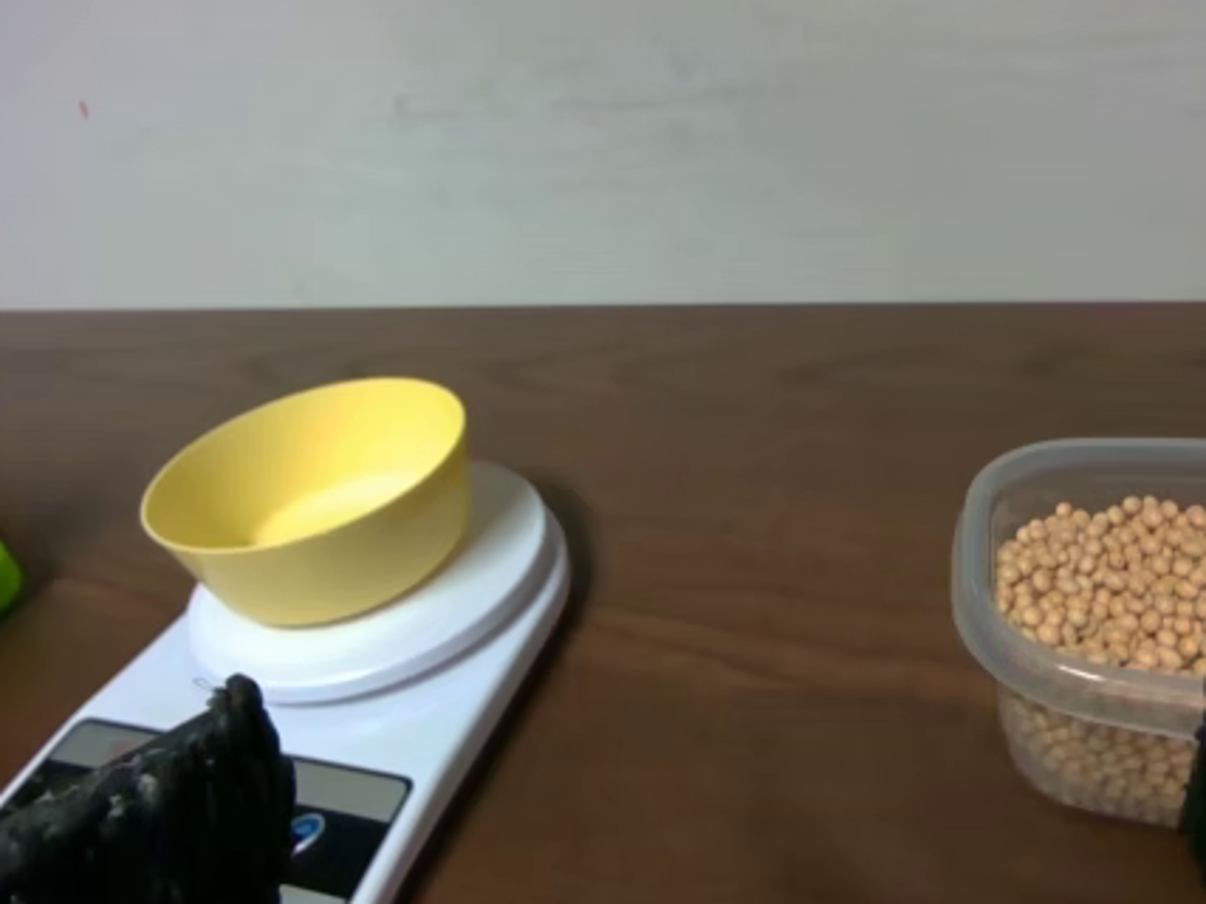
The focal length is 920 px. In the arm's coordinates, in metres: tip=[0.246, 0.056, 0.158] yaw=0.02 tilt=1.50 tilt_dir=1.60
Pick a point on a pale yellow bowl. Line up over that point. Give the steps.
Pale yellow bowl: at (312, 498)
Where the gripper would land: below the image
Offset right in the image ~ -0.189 m
Offset up in the image ~ 0.259 m
Image right, in the arm's axes = (cos(yaw), sin(yaw)) = (cos(0.02), sin(0.02)) = (1.000, 0.020)
Image up, in the arm's axes = (-sin(yaw), cos(yaw)) = (-0.020, 1.000)
Move = offset right * image right + offset up * image up = -0.189 * (1.000, 0.020) + 0.259 * (-0.020, 1.000) = (-0.194, 0.255) m
Goal = tip + move = (0.246, 0.056) + (-0.194, 0.255) = (0.052, 0.311) m
Distance to move = sqrt((-0.194)**2 + 0.255**2) = 0.320 m
Lined up already (within 0.02 m)? 0.320 >= 0.02, so no
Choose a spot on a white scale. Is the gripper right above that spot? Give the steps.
White scale: at (436, 656)
Where the gripper would land: below the image
Offset right in the image ~ -0.116 m
Offset up in the image ~ 0.173 m
Image right, in the arm's axes = (cos(yaw), sin(yaw)) = (cos(0.02), sin(0.02)) = (1.000, 0.020)
Image up, in the arm's axes = (-sin(yaw), cos(yaw)) = (-0.020, 1.000)
Move = offset right * image right + offset up * image up = -0.116 * (1.000, 0.020) + 0.173 * (-0.020, 1.000) = (-0.119, 0.171) m
Goal = tip + move = (0.246, 0.056) + (-0.119, 0.171) = (0.127, 0.227) m
Distance to move = sqrt((-0.119)**2 + 0.171**2) = 0.208 m
Lined up (within 0.02 m)? 0.208 >= 0.02, so no
